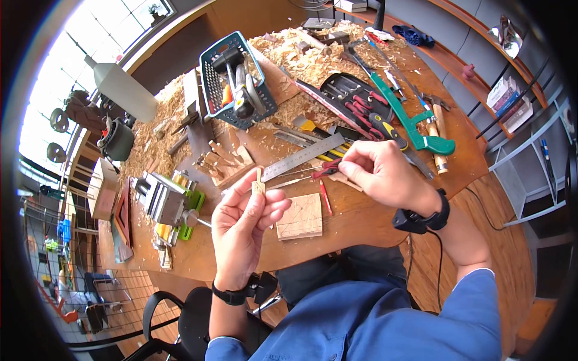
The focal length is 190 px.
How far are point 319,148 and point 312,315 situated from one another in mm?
336

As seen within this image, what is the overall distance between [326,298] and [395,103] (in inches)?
18.64

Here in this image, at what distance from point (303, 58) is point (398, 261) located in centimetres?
68.6

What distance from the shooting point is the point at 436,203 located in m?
0.199

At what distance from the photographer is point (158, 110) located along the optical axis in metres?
0.515

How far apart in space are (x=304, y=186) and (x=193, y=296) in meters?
0.629

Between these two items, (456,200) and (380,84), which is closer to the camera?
(380,84)

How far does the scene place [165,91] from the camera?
54.1 centimetres

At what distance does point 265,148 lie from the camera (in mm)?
422

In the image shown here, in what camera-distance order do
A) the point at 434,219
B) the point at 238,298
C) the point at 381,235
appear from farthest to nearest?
the point at 381,235 → the point at 238,298 → the point at 434,219

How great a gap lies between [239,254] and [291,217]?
0.554 feet

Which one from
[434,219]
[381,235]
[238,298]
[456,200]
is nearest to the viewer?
[434,219]

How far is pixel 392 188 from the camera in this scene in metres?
0.211

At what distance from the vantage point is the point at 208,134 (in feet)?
1.380

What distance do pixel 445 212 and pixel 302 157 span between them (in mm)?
288

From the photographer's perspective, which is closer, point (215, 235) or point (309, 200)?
point (215, 235)

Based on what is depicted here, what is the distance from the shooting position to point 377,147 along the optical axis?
216 millimetres

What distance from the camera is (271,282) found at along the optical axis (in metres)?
0.266

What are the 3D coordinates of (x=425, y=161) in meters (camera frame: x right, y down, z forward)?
(0.303, -0.059, 0.365)

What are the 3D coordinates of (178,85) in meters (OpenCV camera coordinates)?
(-0.476, -0.398, 0.532)

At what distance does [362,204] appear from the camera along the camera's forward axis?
0.362 m

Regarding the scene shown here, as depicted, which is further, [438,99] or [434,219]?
[438,99]

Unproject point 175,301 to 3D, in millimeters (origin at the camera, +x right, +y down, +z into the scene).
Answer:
(-512, 478, 523)
